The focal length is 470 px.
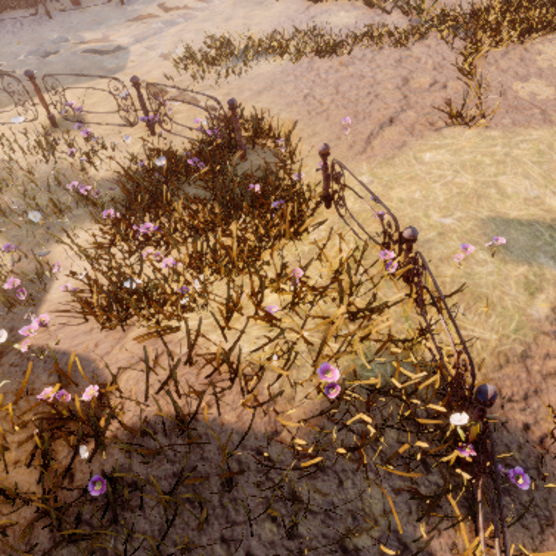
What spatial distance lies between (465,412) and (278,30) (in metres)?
11.2

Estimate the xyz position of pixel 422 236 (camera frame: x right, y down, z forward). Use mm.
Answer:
(1847, -499, 5899)

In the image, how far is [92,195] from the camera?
24.7 feet

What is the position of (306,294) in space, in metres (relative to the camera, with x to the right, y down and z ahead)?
(0.31, 0.19, 4.81)

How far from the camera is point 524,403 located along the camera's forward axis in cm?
445

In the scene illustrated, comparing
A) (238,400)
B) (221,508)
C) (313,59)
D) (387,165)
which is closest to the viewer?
(221,508)

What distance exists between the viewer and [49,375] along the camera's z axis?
5.08 metres

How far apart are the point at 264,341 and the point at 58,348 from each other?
8.23 feet

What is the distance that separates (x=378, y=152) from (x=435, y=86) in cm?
262

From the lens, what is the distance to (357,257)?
18.6 ft

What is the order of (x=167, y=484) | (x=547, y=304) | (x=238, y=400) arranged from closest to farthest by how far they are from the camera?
(x=167, y=484) < (x=238, y=400) < (x=547, y=304)

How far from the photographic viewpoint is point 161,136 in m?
8.91

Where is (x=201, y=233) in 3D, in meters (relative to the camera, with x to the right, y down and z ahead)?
(-0.96, -0.53, 6.53)

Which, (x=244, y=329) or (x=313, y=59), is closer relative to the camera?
(x=244, y=329)

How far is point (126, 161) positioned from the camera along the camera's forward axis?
805cm

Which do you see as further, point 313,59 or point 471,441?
point 313,59

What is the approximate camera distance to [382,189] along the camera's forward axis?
6.96 m

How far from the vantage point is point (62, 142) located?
932cm

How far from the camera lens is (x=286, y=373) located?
388 cm

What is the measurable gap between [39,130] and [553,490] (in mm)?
10084

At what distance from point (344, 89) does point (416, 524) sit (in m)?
8.47

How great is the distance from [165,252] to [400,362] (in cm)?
362

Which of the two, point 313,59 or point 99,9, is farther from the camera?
point 99,9
